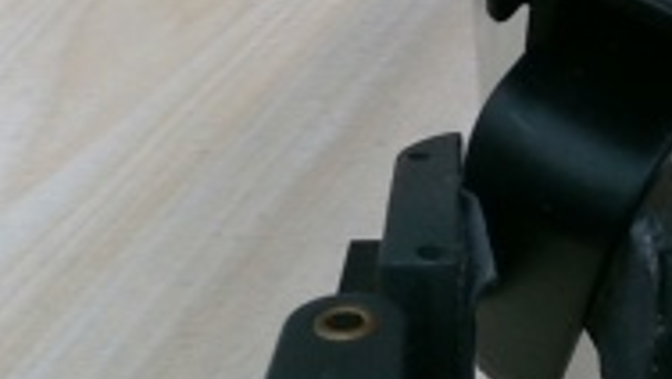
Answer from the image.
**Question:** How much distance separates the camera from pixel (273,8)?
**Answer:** 19.3cm

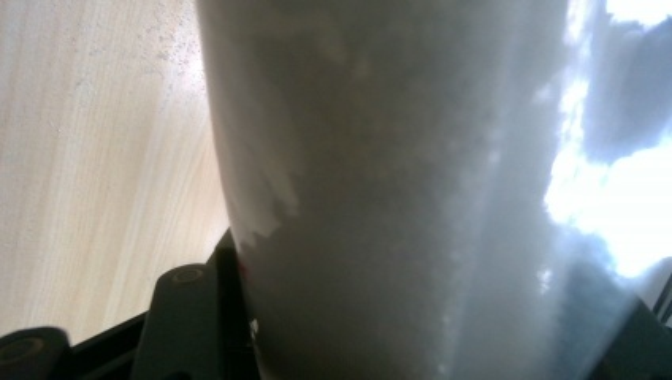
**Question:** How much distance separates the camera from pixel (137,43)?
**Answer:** 17.9cm

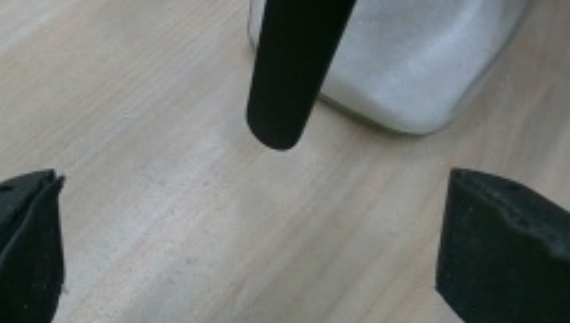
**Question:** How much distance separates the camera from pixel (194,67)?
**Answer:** 17.4cm

